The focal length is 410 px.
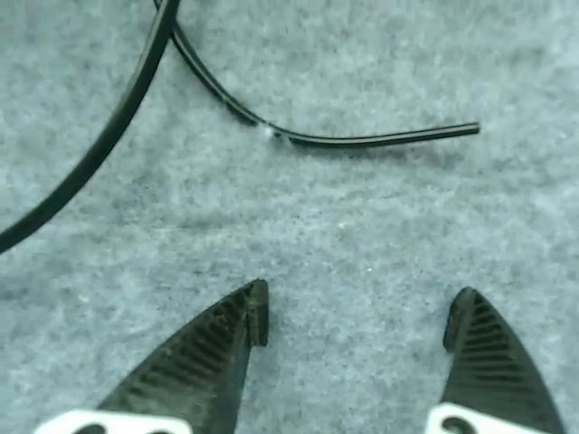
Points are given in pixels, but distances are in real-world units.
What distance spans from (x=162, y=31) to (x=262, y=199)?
0.052 m

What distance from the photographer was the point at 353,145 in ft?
0.387

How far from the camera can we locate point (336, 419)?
0.391 feet

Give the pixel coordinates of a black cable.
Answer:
(362, 139)

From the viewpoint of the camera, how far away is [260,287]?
11.5 cm

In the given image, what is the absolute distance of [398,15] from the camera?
0.401 ft

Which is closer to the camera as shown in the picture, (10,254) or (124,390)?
(124,390)

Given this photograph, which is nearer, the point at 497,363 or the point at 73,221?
the point at 497,363

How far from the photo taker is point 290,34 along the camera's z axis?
12.4cm

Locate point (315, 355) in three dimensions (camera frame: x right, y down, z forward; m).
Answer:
(0.005, 0.041, 0.120)

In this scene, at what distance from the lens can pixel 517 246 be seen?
11.7 centimetres

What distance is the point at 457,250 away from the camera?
0.118 metres

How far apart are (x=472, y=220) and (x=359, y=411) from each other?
65mm

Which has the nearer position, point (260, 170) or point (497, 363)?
point (497, 363)

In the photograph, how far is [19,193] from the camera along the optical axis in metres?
0.128

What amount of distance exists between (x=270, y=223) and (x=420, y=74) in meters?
0.062

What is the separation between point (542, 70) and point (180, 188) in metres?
0.112

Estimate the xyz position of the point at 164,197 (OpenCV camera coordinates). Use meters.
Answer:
(-0.041, -0.006, 0.125)
